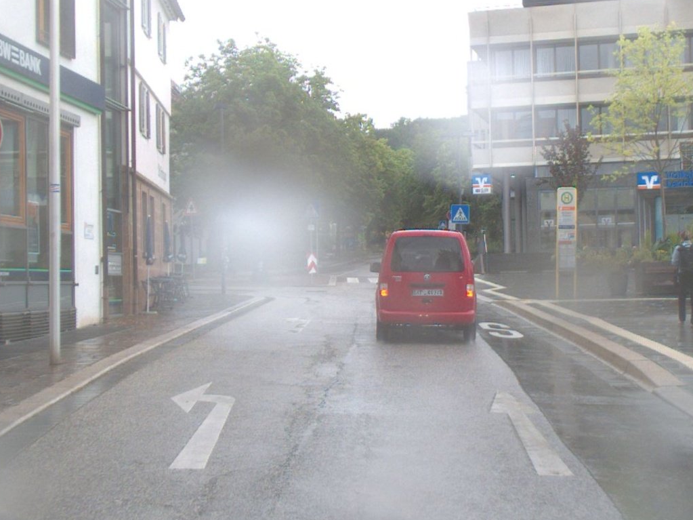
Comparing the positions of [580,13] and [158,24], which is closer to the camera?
[158,24]

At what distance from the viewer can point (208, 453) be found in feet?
27.2

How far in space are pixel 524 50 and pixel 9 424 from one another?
57679mm

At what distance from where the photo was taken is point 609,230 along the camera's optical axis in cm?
5703

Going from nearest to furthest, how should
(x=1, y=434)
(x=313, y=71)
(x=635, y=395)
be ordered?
(x=1, y=434) < (x=635, y=395) < (x=313, y=71)

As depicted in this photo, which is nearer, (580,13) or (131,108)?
(131,108)

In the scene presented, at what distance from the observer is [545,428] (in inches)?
372

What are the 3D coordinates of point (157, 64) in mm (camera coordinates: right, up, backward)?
(-5323, 5251, -30980)

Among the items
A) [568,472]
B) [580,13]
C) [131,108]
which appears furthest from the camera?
[580,13]

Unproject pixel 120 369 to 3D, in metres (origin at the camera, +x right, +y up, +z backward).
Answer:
(-2.91, -1.33, -14.24)

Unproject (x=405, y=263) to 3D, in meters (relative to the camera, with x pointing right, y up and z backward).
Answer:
(0.97, -0.05, -18.05)

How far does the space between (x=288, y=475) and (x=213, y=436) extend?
64.7 inches

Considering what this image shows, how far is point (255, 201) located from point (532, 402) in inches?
1527

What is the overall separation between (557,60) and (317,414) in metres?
59.3

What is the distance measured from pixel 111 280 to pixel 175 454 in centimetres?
1791

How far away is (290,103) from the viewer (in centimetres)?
6035

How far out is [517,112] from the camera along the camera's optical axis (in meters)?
64.0

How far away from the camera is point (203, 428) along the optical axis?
9.30 metres

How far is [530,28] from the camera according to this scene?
62128 mm

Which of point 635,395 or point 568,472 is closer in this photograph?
point 568,472

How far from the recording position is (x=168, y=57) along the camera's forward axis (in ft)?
110

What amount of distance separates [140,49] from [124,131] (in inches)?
116

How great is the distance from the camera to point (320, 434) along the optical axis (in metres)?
9.08
